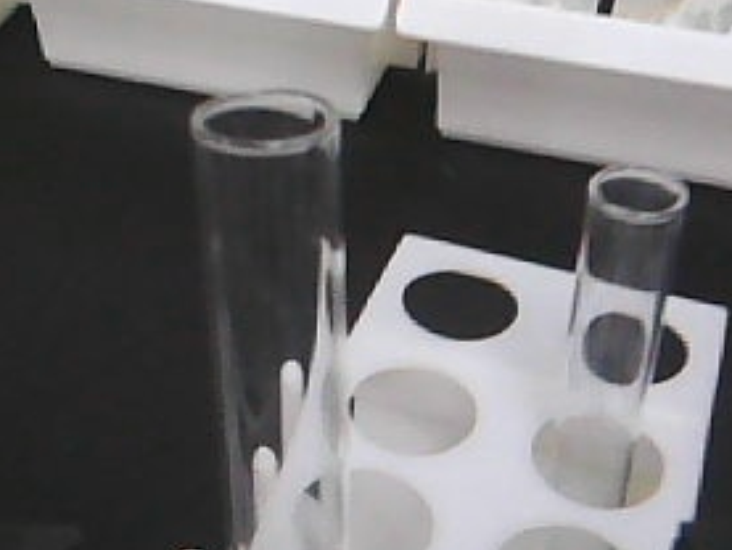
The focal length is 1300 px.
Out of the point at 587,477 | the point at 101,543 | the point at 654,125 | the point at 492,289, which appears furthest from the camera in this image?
the point at 654,125

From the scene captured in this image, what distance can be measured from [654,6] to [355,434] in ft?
1.004

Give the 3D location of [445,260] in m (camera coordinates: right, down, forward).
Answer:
(0.016, -0.003, 0.270)

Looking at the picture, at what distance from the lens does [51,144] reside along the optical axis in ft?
1.531

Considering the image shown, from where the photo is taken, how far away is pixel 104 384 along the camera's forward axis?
1.222ft

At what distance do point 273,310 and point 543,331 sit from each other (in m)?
0.105

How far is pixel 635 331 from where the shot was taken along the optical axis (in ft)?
0.697

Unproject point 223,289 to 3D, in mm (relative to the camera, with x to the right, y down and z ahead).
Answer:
(-17, 2, 155)

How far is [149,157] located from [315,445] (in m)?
0.308

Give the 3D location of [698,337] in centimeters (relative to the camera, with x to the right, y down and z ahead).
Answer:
(6.5, 1.2, 25.5)

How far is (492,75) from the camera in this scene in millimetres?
450

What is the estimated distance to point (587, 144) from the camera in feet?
1.509

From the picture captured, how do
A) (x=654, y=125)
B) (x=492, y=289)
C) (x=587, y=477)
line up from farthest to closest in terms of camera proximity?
(x=654, y=125)
(x=492, y=289)
(x=587, y=477)

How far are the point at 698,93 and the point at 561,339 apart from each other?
0.205m

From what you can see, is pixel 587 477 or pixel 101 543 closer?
pixel 587 477

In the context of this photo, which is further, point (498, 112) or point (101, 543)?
point (498, 112)

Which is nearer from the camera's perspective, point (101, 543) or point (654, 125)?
point (101, 543)

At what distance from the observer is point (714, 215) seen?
0.445 meters

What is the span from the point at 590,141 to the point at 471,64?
1.99 inches

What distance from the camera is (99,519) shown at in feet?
1.095

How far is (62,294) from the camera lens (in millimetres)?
403

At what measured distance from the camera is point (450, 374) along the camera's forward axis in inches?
9.52

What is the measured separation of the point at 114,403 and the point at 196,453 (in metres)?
0.031
